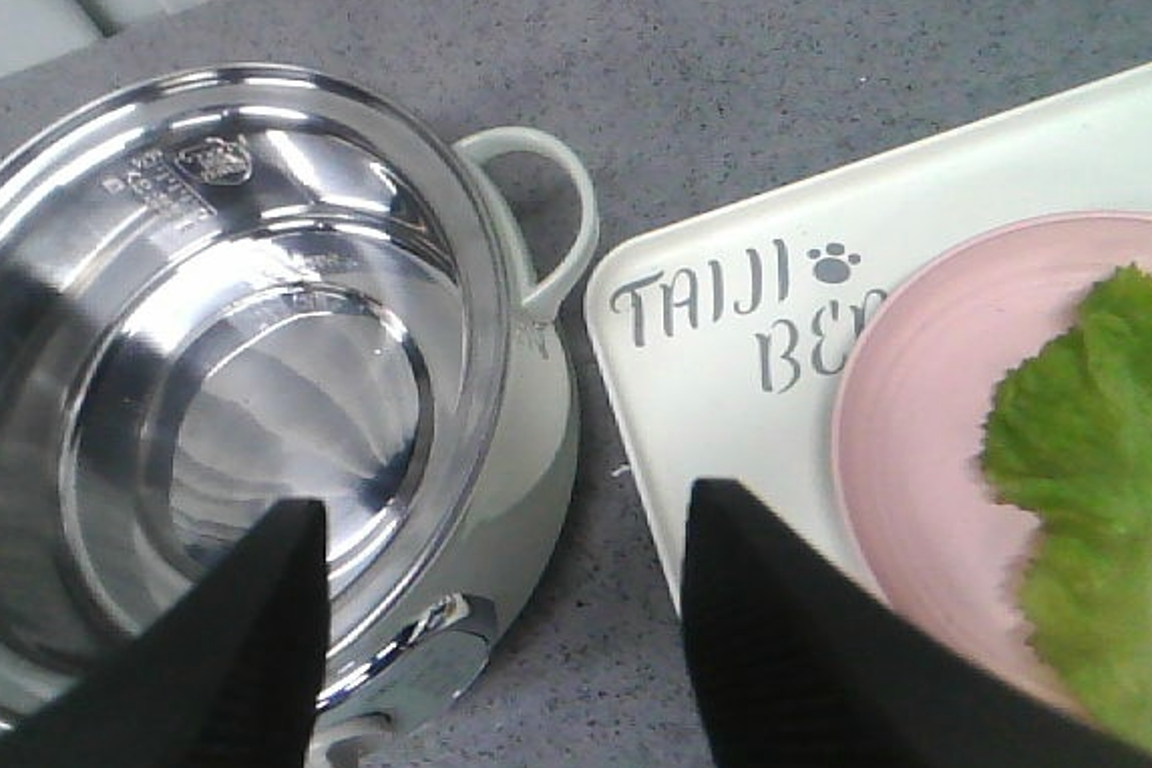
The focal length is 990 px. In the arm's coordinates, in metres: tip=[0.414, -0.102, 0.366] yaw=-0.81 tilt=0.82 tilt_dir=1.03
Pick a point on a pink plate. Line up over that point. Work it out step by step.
Pink plate: at (945, 551)
Spot straight below the gripper: (686, 669)
Error right in the picture ≈ 0.099 m
Error up in the picture ≈ 0.041 m
Picture right, in the arm's axes = (cos(yaw), sin(yaw)) = (cos(-0.81), sin(-0.81)) = (0.689, -0.724)
Picture up, in the arm's axes = (-sin(yaw), cos(yaw)) = (0.724, 0.689)
Move = error right × picture right + error up × picture up = 0.099 × (0.689, -0.724) + 0.041 × (0.724, 0.689) = (0.098, -0.043) m
Goal = tip + move = (0.414, -0.102) + (0.098, -0.043) = (0.512, -0.145) m
Length of the move = √(0.098² + (-0.043)²) = 0.107 m
Lined up before moving (within 0.02 m)? 0.107 ≥ 0.02, so no
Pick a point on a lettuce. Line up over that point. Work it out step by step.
Lettuce: at (1074, 435)
Spot straight below the gripper: (686, 669)
Error right in the picture ≈ 0.147 m
Error up in the picture ≈ 0.079 m
Picture right, in the arm's axes = (cos(yaw), sin(yaw)) = (cos(-0.81), sin(-0.81)) = (0.689, -0.724)
Picture up, in the arm's axes = (-sin(yaw), cos(yaw)) = (0.724, 0.689)
Move = error right × picture right + error up × picture up = 0.147 × (0.689, -0.724) + 0.079 × (0.724, 0.689) = (0.158, -0.052) m
Goal = tip + move = (0.414, -0.102) + (0.158, -0.052) = (0.572, -0.154) m
Length of the move = √(0.158² + (-0.052)²) = 0.166 m
Lined up before moving (within 0.02 m)? 0.166 ≥ 0.02, so no
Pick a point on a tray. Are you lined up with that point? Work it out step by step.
Tray: at (726, 316)
Spot straight below the gripper: (686, 669)
Error right in the picture ≈ 0.028 m
Error up in the picture ≈ 0.144 m
Picture right, in the arm's axes = (cos(yaw), sin(yaw)) = (cos(-0.81), sin(-0.81)) = (0.689, -0.724)
Picture up, in the arm's axes = (-sin(yaw), cos(yaw)) = (0.724, 0.689)
Move = error right × picture right + error up × picture up = 0.028 × (0.689, -0.724) + 0.144 × (0.724, 0.689) = (0.124, 0.079) m
Goal = tip + move = (0.414, -0.102) + (0.124, 0.079) = (0.538, -0.023) m
Length of the move = √(0.124² + 0.079²) = 0.147 m
Lined up (within 0.02 m)? 0.147 ≥ 0.02, so no
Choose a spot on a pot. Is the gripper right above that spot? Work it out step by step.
Pot: at (234, 294)
Spot straight below the gripper: (686, 669)
Error right in the picture ≈ -0.186 m
Error up in the picture ≈ 0.158 m
Picture right, in the arm's axes = (cos(yaw), sin(yaw)) = (cos(-0.81), sin(-0.81)) = (0.689, -0.724)
Picture up, in the arm's axes = (-sin(yaw), cos(yaw)) = (0.724, 0.689)
Move = error right × picture right + error up × picture up = -0.186 × (0.689, -0.724) + 0.158 × (0.724, 0.689) = (-0.014, 0.244) m
Goal = tip + move = (0.414, -0.102) + (-0.014, 0.244) = (0.400, 0.142) m
Length of the move = √((-0.014)² + 0.244²) = 0.244 m
Lined up (within 0.02 m)? 0.244 ≥ 0.02, so no
